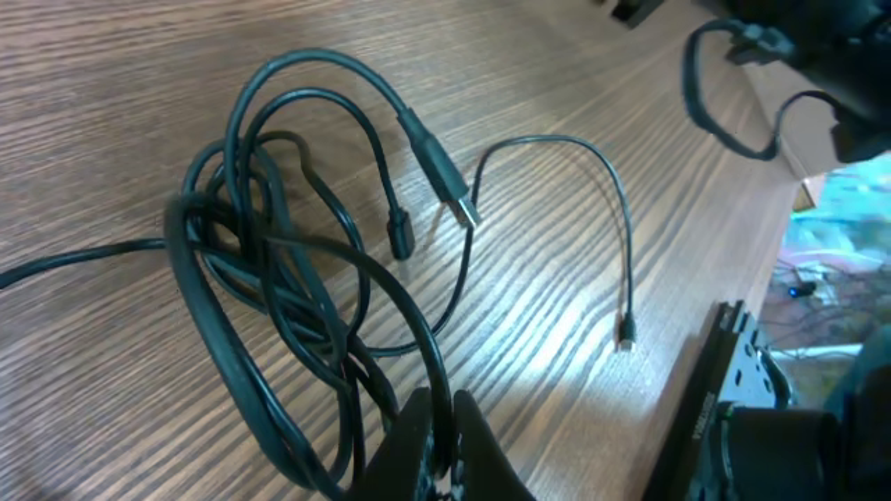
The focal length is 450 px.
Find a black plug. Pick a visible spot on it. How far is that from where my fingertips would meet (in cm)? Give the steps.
Where the fingertips would meet: pixel (441, 411), depth ≈ 9.5 cm
Black plug: pixel (400, 231), depth ≈ 21.9 cm
Ahead = object depth − fingertip depth = 21.9 − 9.5 = 12.4 cm
Right of the fingertips ≈ -2.1 cm
Down from the fingertips ≈ -4.3 cm
Straight-line distance = √(ahead² + right² + down²) = √(12.4² + (-2.1)² + (-4.3)²) = 13.3 cm
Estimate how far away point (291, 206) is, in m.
0.199
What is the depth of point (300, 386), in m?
0.182
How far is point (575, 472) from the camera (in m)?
0.260
